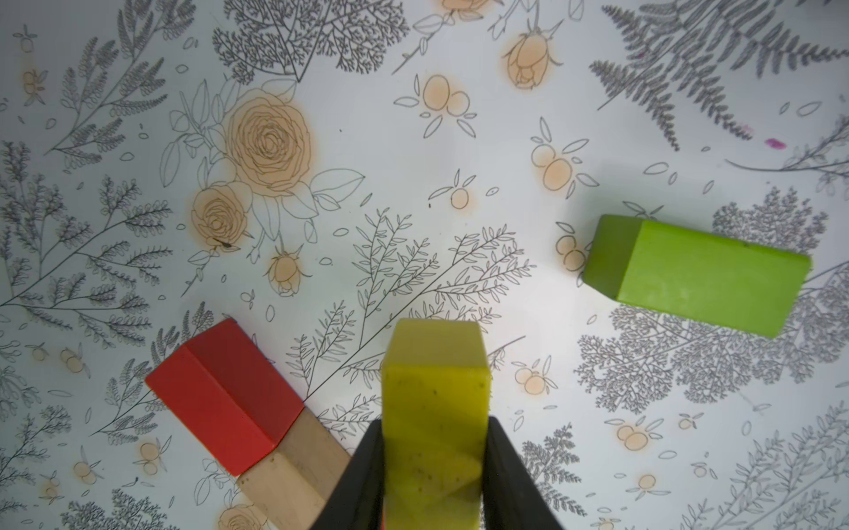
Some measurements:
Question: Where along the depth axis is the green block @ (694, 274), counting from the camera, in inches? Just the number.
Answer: 4.2

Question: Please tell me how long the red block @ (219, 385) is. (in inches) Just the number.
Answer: 2.2

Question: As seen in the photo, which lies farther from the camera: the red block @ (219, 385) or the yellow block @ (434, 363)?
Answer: red block

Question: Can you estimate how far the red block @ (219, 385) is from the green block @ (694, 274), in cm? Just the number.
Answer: 19.1

